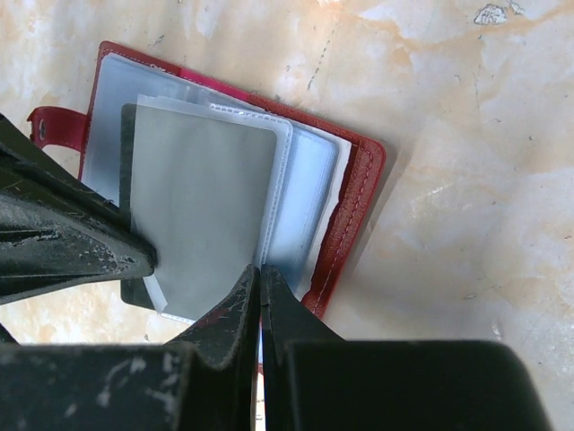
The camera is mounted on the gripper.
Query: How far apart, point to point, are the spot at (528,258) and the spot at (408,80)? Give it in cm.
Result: 6.5 cm
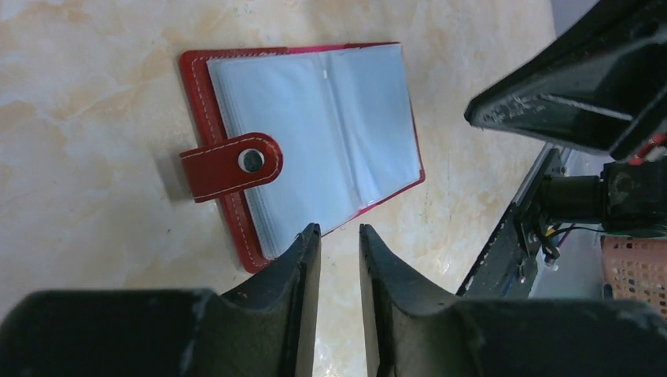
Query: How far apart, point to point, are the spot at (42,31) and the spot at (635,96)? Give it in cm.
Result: 25.9 cm
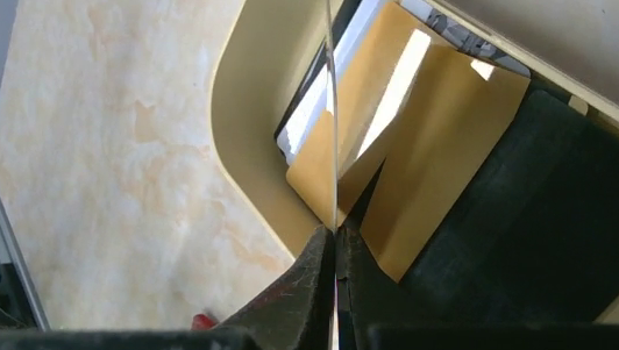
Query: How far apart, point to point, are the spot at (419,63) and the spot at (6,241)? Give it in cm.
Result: 55.6 cm
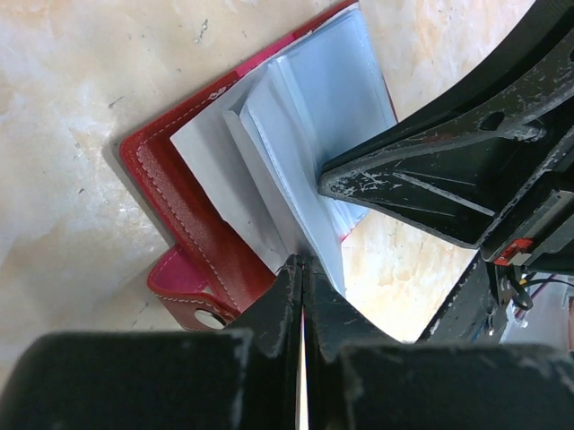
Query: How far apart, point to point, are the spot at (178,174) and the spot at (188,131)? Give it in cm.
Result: 1.6 cm
